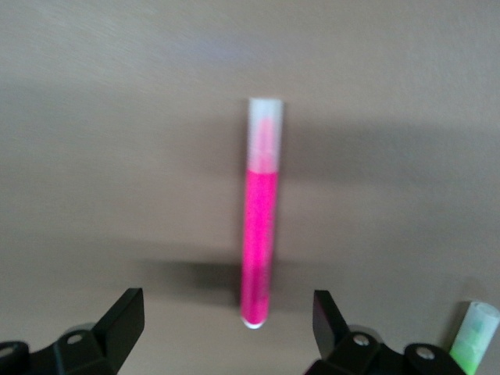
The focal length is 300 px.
How wide is the magenta-pink pen located at (258, 213), so I know how far to open the claw?
about 0.7 in
Next, the distance between the magenta-pink pen located at (258, 213) and the green pen located at (473, 337).
about 6.2 in
Work out how long the magenta-pink pen located at (258, 213) is.
about 5.2 in
Where along the depth axis is the green pen located at (473, 337), counting from the camera?
about 7.3 in
